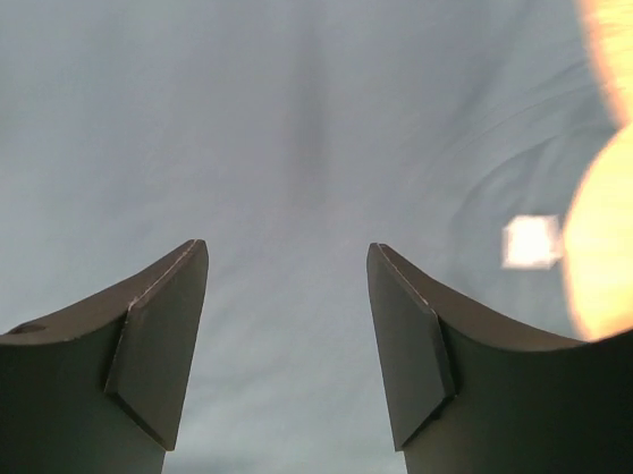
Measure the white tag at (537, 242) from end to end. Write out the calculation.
Physical span ≈ 3.3 cm
Endpoints: (503, 242), (559, 242)
Span in the image = 559 - 503 = 56 px
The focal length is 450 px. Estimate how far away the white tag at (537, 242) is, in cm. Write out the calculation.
Depth = focal length · physical span / span in the image = 450 · 3.3 / 56 = 26.5 cm
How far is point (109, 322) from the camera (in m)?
0.08
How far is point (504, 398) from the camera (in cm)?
5.6
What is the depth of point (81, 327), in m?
0.08
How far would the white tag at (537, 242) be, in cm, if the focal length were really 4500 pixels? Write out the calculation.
Depth = focal length · physical span / span in the image = 4500 · 3.3 / 56 = 265.2 cm
